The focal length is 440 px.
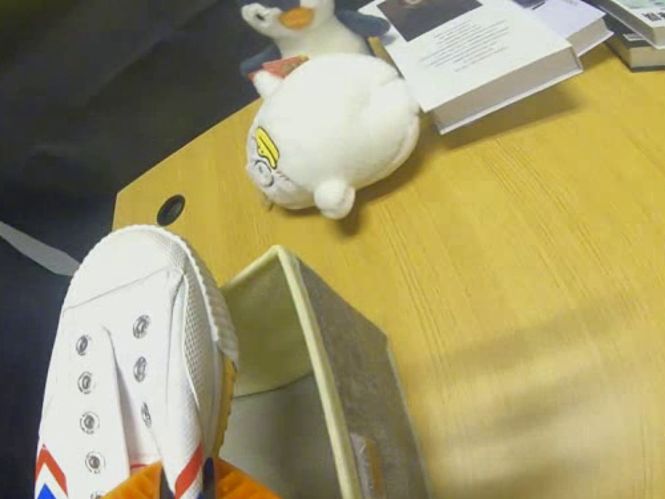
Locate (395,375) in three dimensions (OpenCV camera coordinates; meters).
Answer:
(0.055, 0.111, 0.334)

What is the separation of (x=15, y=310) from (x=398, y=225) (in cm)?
77.1

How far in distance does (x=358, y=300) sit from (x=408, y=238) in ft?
0.259

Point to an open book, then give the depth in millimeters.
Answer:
(475, 45), 373 millimeters

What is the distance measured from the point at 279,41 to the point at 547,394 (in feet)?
1.534

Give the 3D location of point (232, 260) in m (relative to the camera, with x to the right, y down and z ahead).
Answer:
(-0.117, 0.014, 0.504)

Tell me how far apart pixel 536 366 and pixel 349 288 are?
19.1cm

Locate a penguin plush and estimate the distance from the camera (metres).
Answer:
[301, 17], 0.404 metres

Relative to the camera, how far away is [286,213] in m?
0.491

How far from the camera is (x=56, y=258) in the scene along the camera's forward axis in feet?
2.949

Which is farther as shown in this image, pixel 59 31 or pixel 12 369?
pixel 12 369

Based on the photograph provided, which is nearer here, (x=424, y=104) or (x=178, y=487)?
(x=178, y=487)

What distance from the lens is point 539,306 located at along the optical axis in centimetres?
31.4

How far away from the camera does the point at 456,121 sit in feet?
1.264

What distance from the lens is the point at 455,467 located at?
10.87 inches

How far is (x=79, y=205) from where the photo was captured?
823mm

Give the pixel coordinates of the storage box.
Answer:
[346,385]

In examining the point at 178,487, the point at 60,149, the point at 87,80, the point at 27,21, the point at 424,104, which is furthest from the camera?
the point at 60,149

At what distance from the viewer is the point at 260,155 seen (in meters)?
0.428

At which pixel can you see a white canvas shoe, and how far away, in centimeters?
(128,370), 12.8 centimeters

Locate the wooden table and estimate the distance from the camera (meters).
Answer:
(559,332), 0.297 meters

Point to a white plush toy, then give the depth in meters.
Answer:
(329, 132), 0.382 meters

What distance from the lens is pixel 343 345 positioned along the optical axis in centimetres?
21.8
